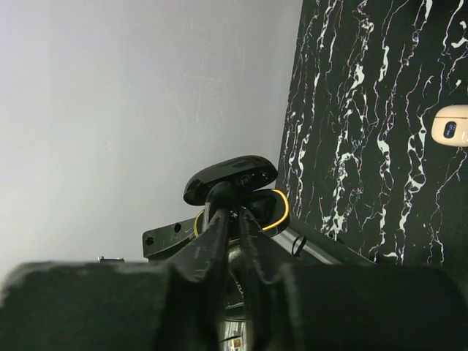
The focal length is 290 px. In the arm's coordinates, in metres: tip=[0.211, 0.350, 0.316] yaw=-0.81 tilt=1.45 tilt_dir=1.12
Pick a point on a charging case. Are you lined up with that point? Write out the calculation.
Charging case: pixel (450, 121)
Spot straight below the gripper: (234, 215)
Offset right in the picture: about -0.046 m, after correcting for the viewing angle (in raw pixels, the point is right of the landing spot)
Offset up in the picture: about 0.130 m
Picture right, in the arm's axes = (cos(yaw), sin(yaw)) = (cos(-0.81), sin(-0.81)) = (0.689, -0.724)
Picture up, in the arm's axes = (-sin(yaw), cos(yaw)) = (0.724, 0.689)
Move = offset right * picture right + offset up * picture up = -0.046 * (0.689, -0.724) + 0.130 * (0.724, 0.689) = (0.062, 0.123) m
Target = tip + move = (0.211, 0.350) + (0.062, 0.123) = (0.273, 0.473) m
Distance to move = sqrt(0.062^2 + 0.123^2) = 0.138 m
Lined up (within 0.02 m)? 0.138 >= 0.02, so no
